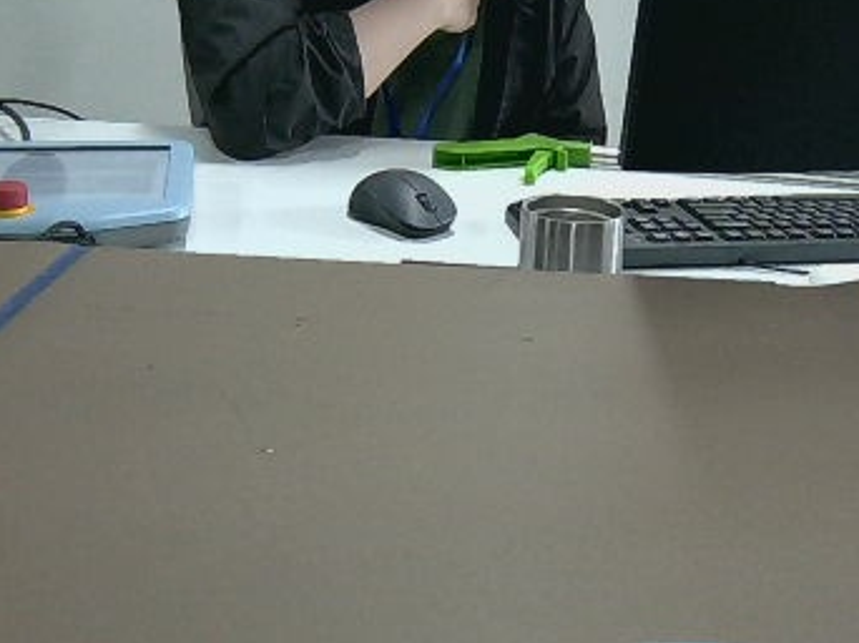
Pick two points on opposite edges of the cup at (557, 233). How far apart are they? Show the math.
Physical span ≈ 5.4 cm
Edge pixels: (521, 233), (621, 233)
Span in pixels = 621 - 521 = 100 px
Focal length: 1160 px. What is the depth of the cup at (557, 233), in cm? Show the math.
Depth = focal length × physical span / span in pixels = 1160 × 5.4 / 100 = 62.6 cm
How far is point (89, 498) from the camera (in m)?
0.37
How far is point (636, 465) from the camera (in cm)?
41.5
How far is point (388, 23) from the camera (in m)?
1.18
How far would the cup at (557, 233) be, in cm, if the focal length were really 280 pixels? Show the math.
Depth = focal length × physical span / span in pixels = 280 × 5.4 / 100 = 15.1 cm
